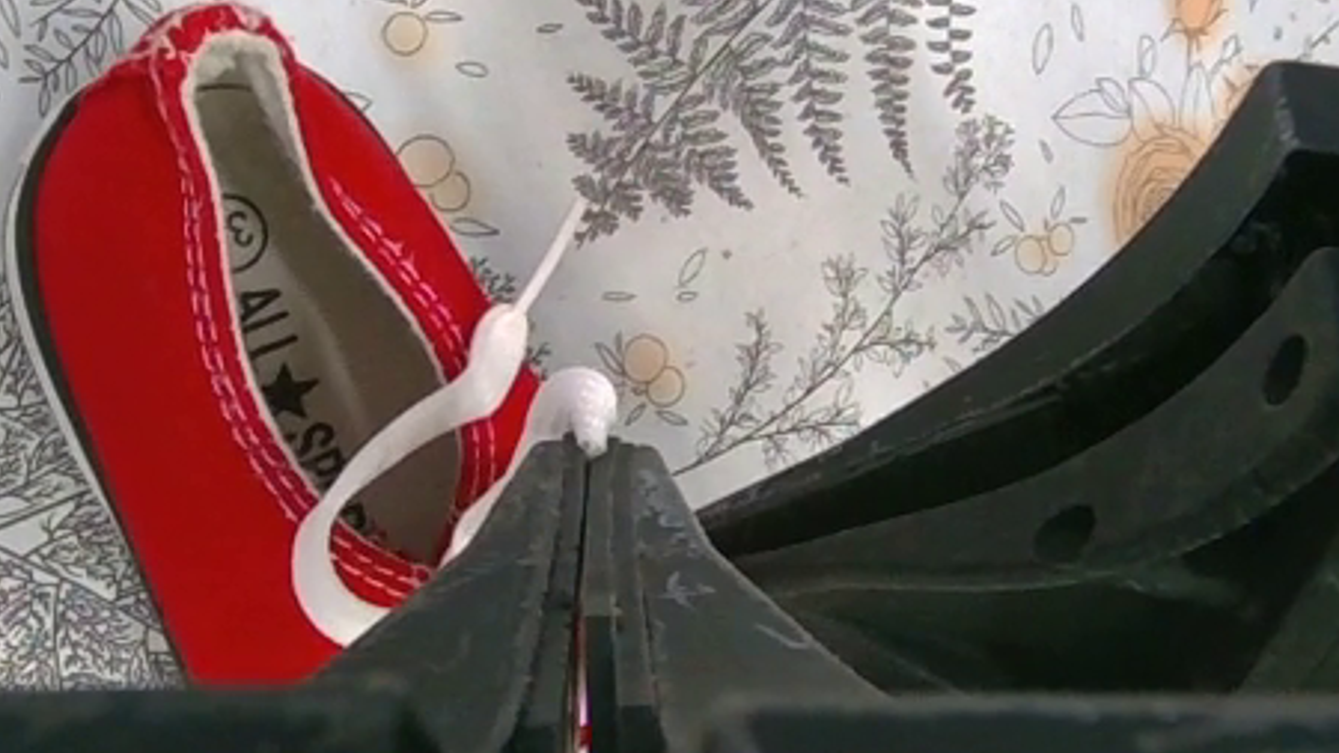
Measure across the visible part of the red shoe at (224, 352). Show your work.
Physical size ≈ 6.4 cm
Opposite edges: (68, 432), (450, 238)
Size in pixels = sqrt((450 - 68)^2 + (432 - 238)^2) = 428 px
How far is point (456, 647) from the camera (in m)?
0.084
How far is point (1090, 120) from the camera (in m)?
0.315
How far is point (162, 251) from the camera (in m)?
0.166
